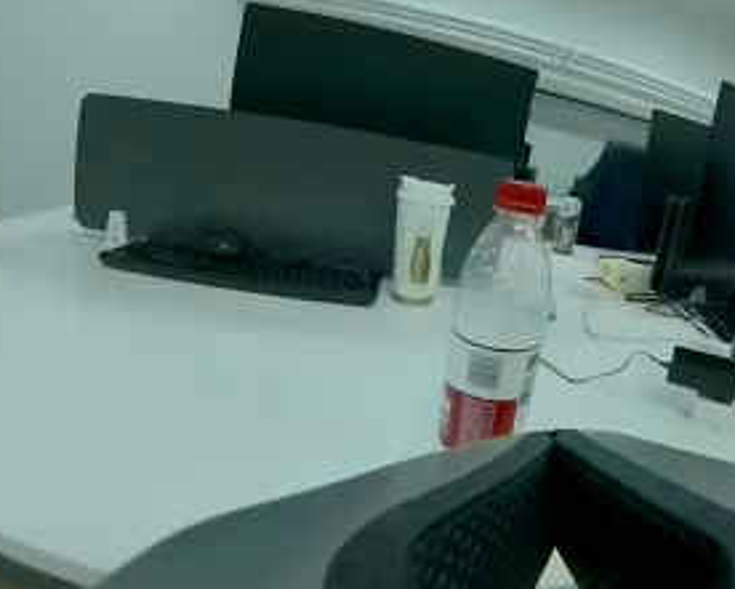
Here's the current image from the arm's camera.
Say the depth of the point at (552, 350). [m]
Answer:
About 0.522 meters.
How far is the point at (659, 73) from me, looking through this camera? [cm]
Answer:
About 260.7 centimeters.
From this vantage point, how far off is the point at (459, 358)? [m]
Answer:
About 0.260 meters.
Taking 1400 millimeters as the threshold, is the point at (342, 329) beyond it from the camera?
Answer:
No.
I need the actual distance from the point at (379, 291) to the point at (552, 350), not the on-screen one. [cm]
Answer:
About 30.3 centimeters.
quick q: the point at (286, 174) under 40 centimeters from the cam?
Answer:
No.
